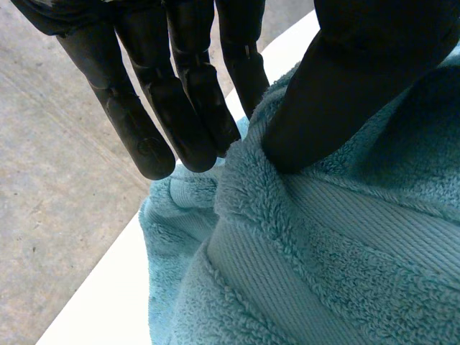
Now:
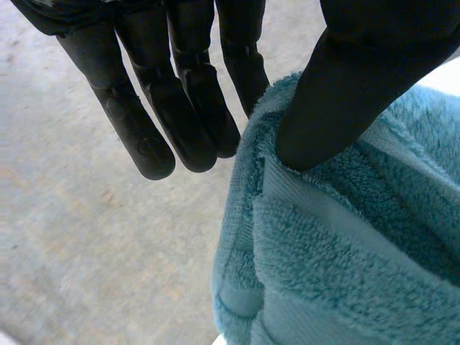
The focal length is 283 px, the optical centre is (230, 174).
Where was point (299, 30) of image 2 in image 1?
out of view
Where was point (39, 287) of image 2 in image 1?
out of view
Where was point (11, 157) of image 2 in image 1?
out of view
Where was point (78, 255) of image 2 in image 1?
out of view
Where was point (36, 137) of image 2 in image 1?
out of view
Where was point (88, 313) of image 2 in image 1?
out of view
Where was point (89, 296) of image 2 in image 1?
out of view
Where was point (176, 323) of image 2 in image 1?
out of view
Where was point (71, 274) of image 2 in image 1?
out of view
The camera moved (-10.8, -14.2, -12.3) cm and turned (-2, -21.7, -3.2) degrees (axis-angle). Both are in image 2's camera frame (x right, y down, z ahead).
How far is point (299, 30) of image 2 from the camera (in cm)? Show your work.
Same point in image 1: out of view, so can't triangulate
Estimated depth ≈ 83.9 cm
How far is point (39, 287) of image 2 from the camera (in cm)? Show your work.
Same point in image 1: out of view, so can't triangulate
Estimated depth ≈ 58.3 cm
